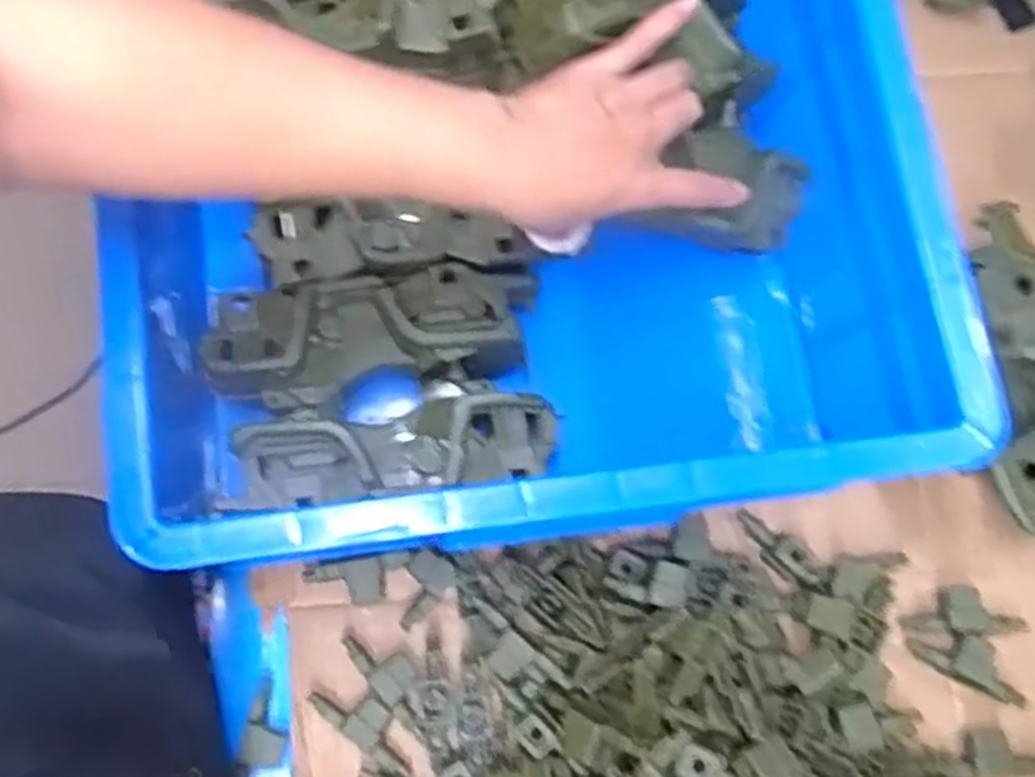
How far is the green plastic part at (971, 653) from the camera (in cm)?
53.4
